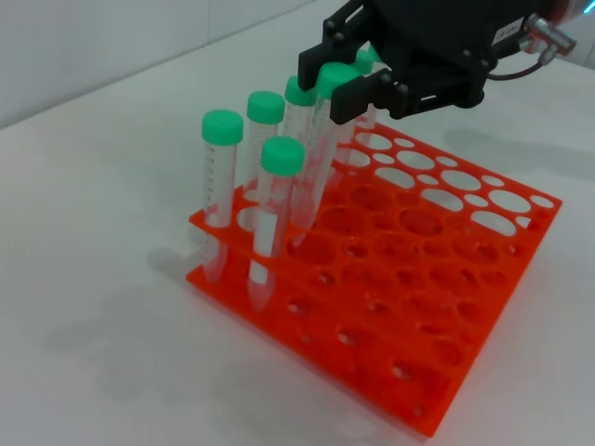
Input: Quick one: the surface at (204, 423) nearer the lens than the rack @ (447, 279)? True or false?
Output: True.
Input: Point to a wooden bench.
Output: This photo doesn't show any wooden bench.
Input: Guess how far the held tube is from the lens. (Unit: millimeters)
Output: Its depth is about 307 millimeters.
